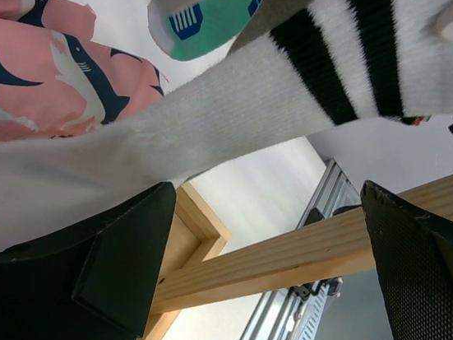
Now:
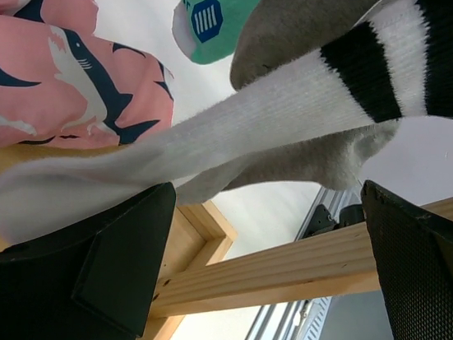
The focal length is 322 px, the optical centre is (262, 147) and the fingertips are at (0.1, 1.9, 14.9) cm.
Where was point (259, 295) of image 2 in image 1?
[249, 284]
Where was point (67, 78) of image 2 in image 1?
[68, 79]
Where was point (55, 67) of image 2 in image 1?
[56, 68]
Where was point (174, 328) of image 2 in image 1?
[169, 324]
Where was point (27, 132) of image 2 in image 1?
[30, 127]
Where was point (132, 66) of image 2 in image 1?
[129, 70]
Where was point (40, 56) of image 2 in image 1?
[42, 58]
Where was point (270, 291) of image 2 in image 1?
[259, 280]
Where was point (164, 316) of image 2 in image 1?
[159, 312]
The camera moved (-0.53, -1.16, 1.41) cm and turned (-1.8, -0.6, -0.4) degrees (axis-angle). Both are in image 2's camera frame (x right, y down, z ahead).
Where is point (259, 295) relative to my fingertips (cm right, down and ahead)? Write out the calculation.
Same point in image 1: (249, 284)
Lens distortion: small
Without the rotation = (249, 284) rotated by (1.8, 0.6, 0.4) degrees = (252, 272)
Parallax in y = 272 - 295 = -23 px
Pixels from centre = 272 - 147 = 125 px
Depth = (focal length × move down - pixels from centre × move ahead) / parallax = (322 × (-1.16) - 125 × 1.41) / (-23) = (-373.52 - 176.25) / (-23) = -549.77 / (-23) = 23.9 cm
Right of the camera = (x - centre x) × depth / focal length = (259 - 262) × 23.9 / 322 = -0.2 cm
Down from the camera = (y - centre y) × depth / focal length = (295 - 147) × 23.9 / 322 = 11.0 cm
From the fingertips = (right, down, depth) - fingertips = (-0.2, 11.0, 23.9) - (0.1, 1.9, 14.9) = (-0.3, 9.1, 9.0) cm
If I closed now, would that point be between the fingertips? no
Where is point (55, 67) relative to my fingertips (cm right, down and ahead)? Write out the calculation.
Same point in image 1: (56, 68)
Lens distortion: small, but the parallax is too slight for a reliable depth
Depth ≈ 25.4 cm
Right of the camera ≈ -16.5 cm
Down from the camera ≈ -6.5 cm
From the fingertips = (right, down, depth) - fingertips = (-16.5, -6.5, 25.4) - (0.1, 1.9, 14.9) = (-16.6, -8.4, 10.5) cm
If I closed now, would that point be between the fingertips? no
